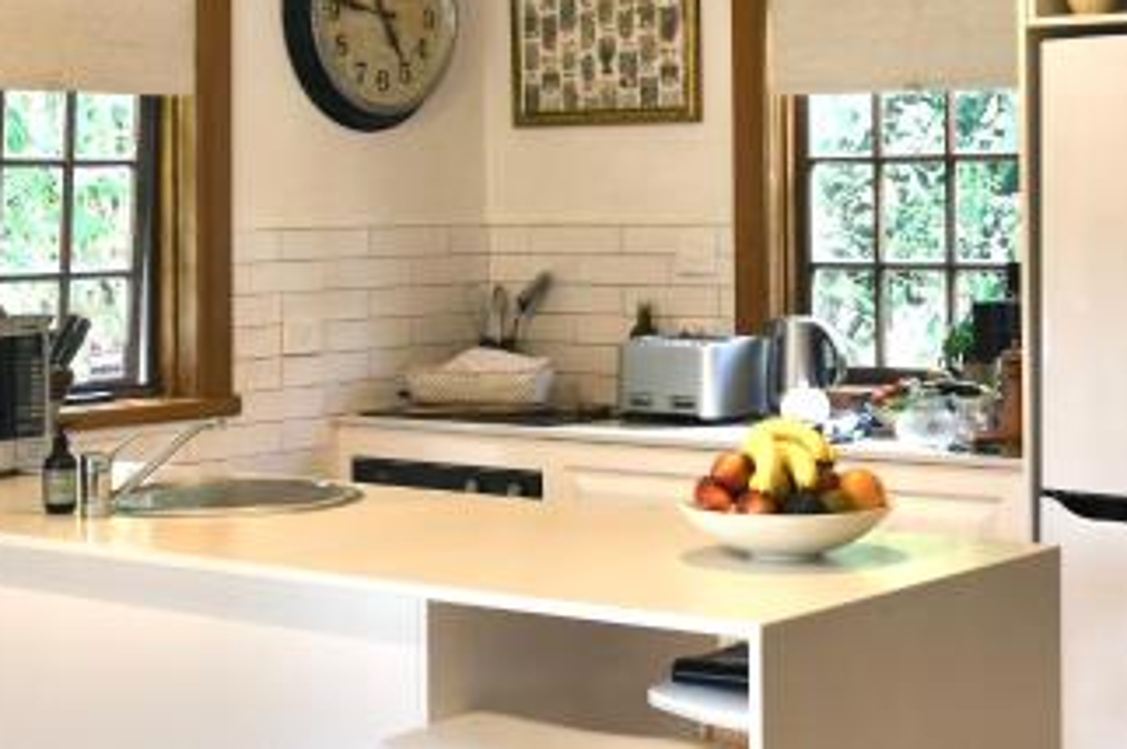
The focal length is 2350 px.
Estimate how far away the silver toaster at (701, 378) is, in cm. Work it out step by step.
Opposite edges: (618, 378), (766, 378)
Actual span ≈ 37.1 cm
Span in the image = 766 - 618 = 148 px
Depth = focal length · actual span / span in the image = 2350 · 37.1 / 148 = 589.1 cm
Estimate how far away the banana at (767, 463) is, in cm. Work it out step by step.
Opposite edges: (760, 423), (770, 497)
Actual span ≈ 10.9 cm
Span in the image = √((770 - 760)² + (497 - 423)²) = 75 px
Depth = focal length · actual span / span in the image = 2350 · 10.9 / 75 = 341.5 cm
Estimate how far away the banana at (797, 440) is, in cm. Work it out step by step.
Opposite edges: (749, 436), (830, 441)
Actual span ≈ 11.9 cm
Span in the image = √((830 - 749)² + (441 - 436)²) = 81 px
Depth = focal length · actual span / span in the image = 2350 · 11.9 / 81 = 345.2 cm
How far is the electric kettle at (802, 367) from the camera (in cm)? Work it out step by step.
Opposite edges: (778, 319), (778, 408)
Actual span ≈ 22.2 cm
Span in the image = 408 - 319 = 89 px
Depth = focal length · actual span / span in the image = 2350 · 22.2 / 89 = 586.2 cm
